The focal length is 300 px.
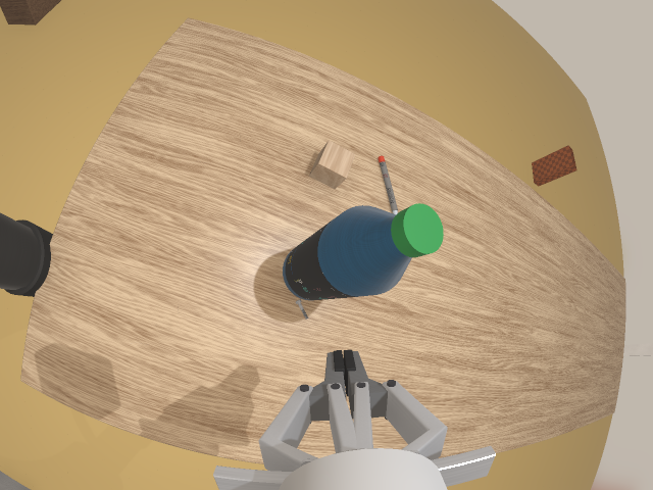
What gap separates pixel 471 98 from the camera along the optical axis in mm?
1782

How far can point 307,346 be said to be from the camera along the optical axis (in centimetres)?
34.3

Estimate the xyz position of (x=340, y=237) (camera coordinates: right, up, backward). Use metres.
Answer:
(0.010, 0.005, -0.207)

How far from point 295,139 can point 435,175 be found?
242 mm

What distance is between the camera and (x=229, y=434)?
28.7 cm

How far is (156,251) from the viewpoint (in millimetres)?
302

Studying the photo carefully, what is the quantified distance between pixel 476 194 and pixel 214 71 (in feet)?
1.617

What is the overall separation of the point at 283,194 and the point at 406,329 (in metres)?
0.246

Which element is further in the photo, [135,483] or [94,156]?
[135,483]

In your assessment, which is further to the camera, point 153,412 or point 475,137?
point 475,137

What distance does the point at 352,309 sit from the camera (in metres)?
0.372

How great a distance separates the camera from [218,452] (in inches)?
10.89

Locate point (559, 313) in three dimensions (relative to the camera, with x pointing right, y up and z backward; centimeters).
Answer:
(56.5, -16.7, -55.9)

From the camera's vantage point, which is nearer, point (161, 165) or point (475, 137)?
point (161, 165)

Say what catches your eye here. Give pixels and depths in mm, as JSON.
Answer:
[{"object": "cube", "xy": [332, 164], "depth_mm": 358}, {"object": "bottle", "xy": [361, 252], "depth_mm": 194}, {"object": "bolt", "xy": [301, 307], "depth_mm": 345}, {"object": "pen", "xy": [388, 185], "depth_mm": 421}]

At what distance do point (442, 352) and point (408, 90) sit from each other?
1.578m

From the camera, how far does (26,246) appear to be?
7.93 inches

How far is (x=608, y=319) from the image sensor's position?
0.708 m
